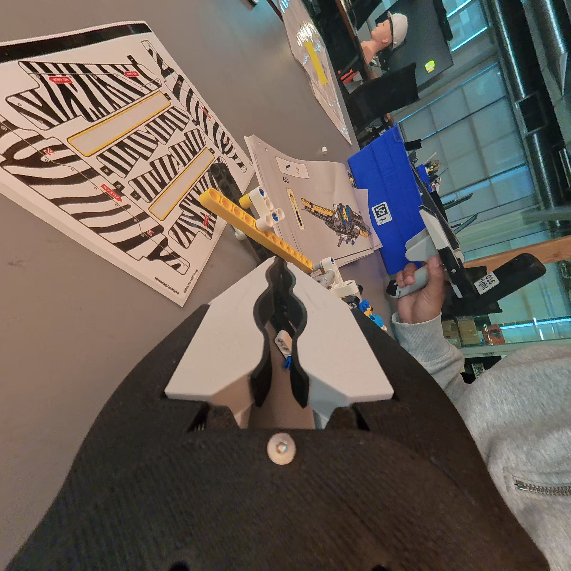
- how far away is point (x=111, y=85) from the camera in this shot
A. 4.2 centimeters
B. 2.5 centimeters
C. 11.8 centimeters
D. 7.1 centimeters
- C. 11.8 centimeters
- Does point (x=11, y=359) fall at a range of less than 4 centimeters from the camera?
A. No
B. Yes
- A. No
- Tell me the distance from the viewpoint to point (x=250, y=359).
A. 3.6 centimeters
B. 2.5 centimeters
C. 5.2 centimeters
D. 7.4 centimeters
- D. 7.4 centimeters
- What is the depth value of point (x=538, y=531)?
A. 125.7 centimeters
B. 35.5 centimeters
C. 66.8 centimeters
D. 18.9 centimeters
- D. 18.9 centimeters
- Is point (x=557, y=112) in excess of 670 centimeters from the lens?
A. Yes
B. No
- B. No
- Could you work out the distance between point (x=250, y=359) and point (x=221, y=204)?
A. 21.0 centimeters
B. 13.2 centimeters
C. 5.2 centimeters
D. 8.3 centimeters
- D. 8.3 centimeters
